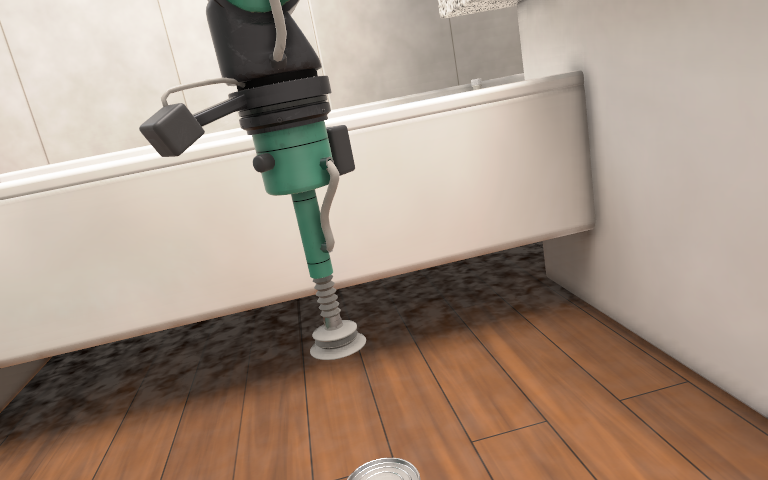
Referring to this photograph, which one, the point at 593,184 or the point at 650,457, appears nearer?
the point at 650,457

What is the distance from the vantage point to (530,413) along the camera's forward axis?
2.812ft

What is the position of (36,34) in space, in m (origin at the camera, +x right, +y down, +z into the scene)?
(-1.011, -0.598, 1.594)

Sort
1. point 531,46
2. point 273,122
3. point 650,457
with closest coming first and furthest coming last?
1. point 273,122
2. point 650,457
3. point 531,46

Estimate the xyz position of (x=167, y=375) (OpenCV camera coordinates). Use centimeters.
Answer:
(-48.6, 30.4, 123.0)

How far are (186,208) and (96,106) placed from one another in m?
0.98

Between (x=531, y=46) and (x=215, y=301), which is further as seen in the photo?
(x=531, y=46)

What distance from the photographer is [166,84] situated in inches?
66.37

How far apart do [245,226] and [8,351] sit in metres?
0.45

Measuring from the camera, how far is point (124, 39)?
163.7cm

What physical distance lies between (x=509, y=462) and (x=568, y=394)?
0.613 feet

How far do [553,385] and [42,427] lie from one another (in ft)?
3.27

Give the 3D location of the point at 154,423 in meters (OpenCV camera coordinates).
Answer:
(-0.435, 0.348, 1.038)

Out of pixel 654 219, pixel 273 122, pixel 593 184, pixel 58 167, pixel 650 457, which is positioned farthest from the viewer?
pixel 58 167

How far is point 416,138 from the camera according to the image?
972mm

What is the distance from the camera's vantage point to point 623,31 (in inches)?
33.87

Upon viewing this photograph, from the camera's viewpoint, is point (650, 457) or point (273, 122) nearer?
point (273, 122)

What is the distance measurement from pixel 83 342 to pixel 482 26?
58.97 inches

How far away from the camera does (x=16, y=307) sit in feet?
3.01

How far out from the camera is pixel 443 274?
1531mm

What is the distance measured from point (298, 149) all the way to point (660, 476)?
2.056 ft

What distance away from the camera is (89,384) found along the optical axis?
49.60 inches

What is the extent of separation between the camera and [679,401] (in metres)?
0.82
